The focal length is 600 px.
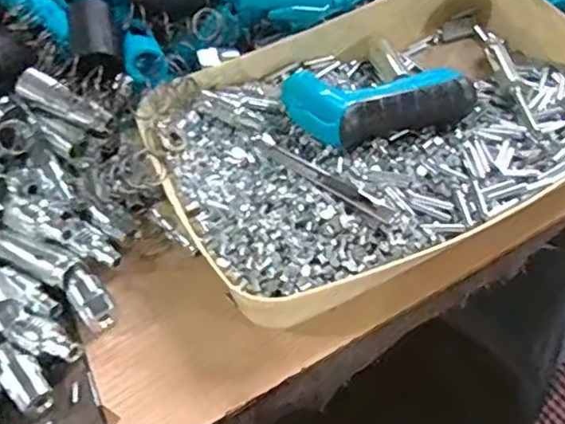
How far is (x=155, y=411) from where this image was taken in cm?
37.0

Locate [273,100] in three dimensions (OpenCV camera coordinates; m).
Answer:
(-0.005, -0.088, 0.472)

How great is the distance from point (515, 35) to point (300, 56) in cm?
19.1

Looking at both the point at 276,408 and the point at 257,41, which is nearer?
the point at 276,408

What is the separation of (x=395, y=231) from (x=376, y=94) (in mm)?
105

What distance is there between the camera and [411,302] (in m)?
0.382

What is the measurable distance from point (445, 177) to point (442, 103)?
0.184 feet

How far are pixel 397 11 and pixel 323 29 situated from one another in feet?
0.243

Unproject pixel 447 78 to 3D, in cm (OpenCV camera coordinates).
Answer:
(11.7, -9.4, 40.5)

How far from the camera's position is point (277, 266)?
0.360 meters

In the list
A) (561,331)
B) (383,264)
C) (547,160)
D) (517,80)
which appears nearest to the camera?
(383,264)

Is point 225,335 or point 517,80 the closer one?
point 225,335

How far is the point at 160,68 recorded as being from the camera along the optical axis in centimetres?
45.8

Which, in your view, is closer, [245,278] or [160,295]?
[245,278]

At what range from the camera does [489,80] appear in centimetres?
47.6

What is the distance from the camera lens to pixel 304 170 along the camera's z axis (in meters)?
0.407

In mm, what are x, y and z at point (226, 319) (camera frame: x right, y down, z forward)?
(-33, 68, 396)

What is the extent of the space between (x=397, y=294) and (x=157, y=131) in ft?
0.691

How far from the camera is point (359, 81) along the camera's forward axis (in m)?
0.496

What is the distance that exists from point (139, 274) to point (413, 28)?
0.321 m

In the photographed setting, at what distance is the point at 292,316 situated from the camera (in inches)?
14.40

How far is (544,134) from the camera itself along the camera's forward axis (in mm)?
408

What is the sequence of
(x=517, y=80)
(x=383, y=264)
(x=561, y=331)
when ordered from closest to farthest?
1. (x=383, y=264)
2. (x=517, y=80)
3. (x=561, y=331)
